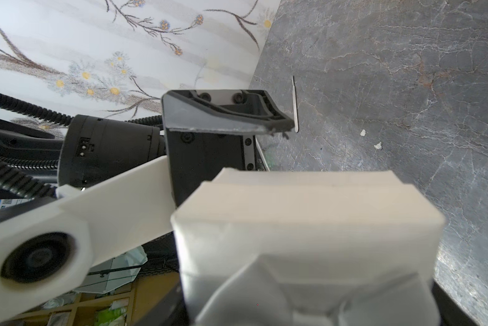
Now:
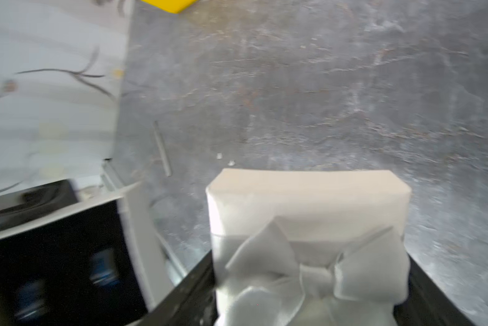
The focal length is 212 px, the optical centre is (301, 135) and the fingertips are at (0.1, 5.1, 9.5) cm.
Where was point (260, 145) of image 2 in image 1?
[431, 140]
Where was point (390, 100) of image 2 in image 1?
out of view
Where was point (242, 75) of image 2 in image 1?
[426, 48]
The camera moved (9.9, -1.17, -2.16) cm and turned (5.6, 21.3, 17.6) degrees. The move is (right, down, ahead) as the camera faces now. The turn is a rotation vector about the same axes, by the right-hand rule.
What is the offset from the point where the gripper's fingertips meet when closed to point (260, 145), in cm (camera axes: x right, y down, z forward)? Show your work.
Same point in image 1: (431, 140)
Lens distortion: small
Corrected for the turn = (431, 140) rotated by (-5.6, -21.3, -17.6) degrees = (339, 135)
Shift in x = 339 - 260 = 79 px
Pixels from centre = 339 - 301 = 38 px
Depth = (focal length × move right - pixels from centre × move ahead) / shift = (212 × 9.9 - 38 × (-2.16)) / 79 = (2098.8 - (-82.08)) / 79 = 2180.88 / 79 = 27.6 cm
Right of the camera = (x - centre x) × depth / focal length = (260 - 301) × 27.6 / 212 = -5.3 cm
Down from the camera = (y - centre y) × depth / focal length = (145 - 135) × 27.6 / 212 = 1.3 cm
From the fingertips = (right, down, depth) - fingertips = (-5.3, 1.3, 27.6) - (0.1, 5.1, 9.5) = (-5.4, -3.8, 18.1) cm
Between the fingers? no
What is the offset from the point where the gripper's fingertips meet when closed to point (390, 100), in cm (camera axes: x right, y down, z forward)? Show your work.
Same point in image 1: out of view, so can't triangulate
Depth ≈ 18.9 cm
Right of the camera ≈ 7.9 cm
Down from the camera ≈ -2.9 cm
From the fingertips = (right, down, depth) - fingertips = (7.9, -2.9, 18.9) - (0.1, 5.1, 9.5) = (7.8, -8.0, 9.4) cm
Between the fingers? no
